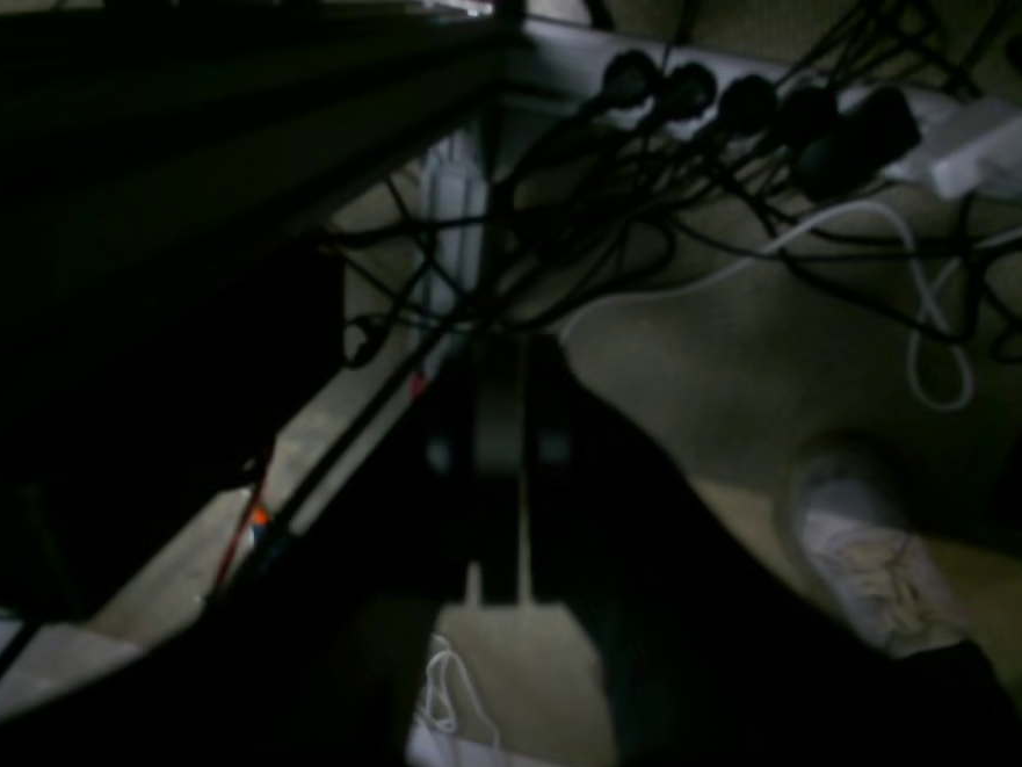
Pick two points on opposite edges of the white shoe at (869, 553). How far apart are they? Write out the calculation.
Real size ≈ 10.2 cm
Endpoints: (821, 581), (912, 529)
Size in the image = sqrt((912 - 821)^2 + (581 - 529)^2) = 105 px
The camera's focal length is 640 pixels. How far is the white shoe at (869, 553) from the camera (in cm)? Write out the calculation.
Distance from the camera = focal length * real size / size in the image = 640 * 10.2 / 105 = 62.2 cm
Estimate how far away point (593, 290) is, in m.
0.66
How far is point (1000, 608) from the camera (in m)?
0.75
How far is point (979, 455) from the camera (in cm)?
67.3
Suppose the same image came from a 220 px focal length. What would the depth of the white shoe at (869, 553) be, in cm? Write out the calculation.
Distance from the camera = focal length * real size / size in the image = 220 * 10.2 / 105 = 21.4 cm
